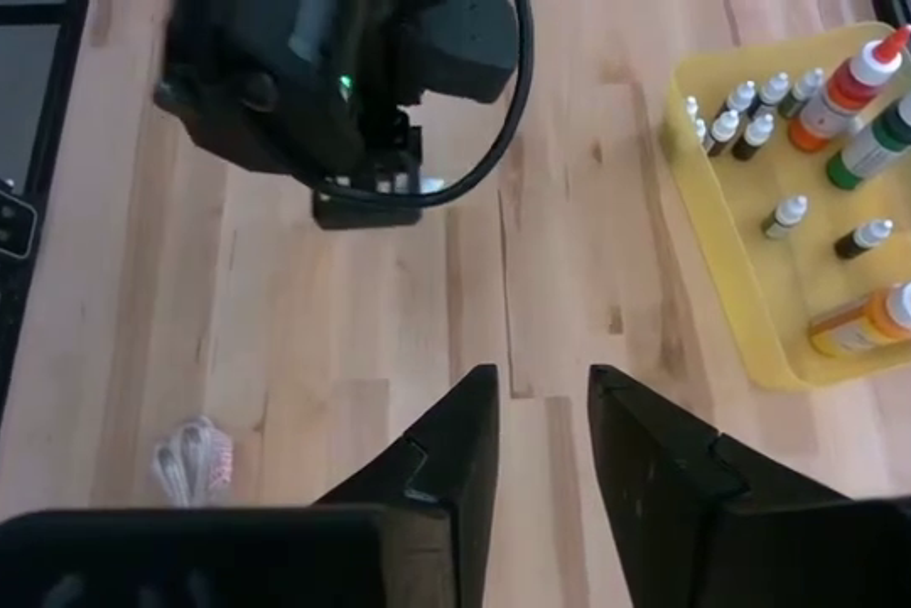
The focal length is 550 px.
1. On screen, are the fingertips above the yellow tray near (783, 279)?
No.
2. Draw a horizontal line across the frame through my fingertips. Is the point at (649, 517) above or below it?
The point at (649, 517) appears below the fingertips in the frame.
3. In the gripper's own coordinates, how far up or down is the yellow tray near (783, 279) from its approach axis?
Move 3 in down.
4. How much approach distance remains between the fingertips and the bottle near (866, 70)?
12 in along the approach axis.
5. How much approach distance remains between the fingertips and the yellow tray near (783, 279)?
12 in along the approach axis.
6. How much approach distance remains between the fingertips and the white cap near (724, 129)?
14 in along the approach axis.
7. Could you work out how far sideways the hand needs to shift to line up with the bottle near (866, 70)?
My estimate is 10 in right.
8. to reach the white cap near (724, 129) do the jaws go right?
yes
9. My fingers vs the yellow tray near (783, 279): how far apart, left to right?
About 8 in right, I think.
